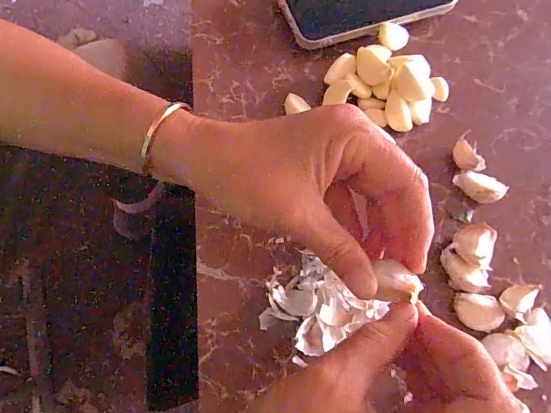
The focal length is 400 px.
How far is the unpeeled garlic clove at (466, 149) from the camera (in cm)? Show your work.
Endpoints: (461, 135), (482, 170)
Actual size ≈ 3.2 cm
Size in pixels = √((482 - 461)² + (170 - 135)²) = 41 px
Depth = focal length × actual size / size in pixels = 400 × 3.2 / 41 = 31.2 cm
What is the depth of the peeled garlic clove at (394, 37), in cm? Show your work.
Endpoints: (379, 28), (406, 44)
Actual size ≈ 2.7 cm
Size in pixels = √((406 - 379)² + (44 - 28)²) = 31 px
Depth = focal length × actual size / size in pixels = 400 × 2.7 / 31 = 34.8 cm
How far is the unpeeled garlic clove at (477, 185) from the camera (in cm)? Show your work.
Endpoints: (456, 174), (501, 198)
Actual size ≈ 3.9 cm
Size in pixels = √((501 - 456)² + (198 - 174)²) = 51 px
Depth = focal length × actual size / size in pixels = 400 × 3.9 / 51 = 30.6 cm
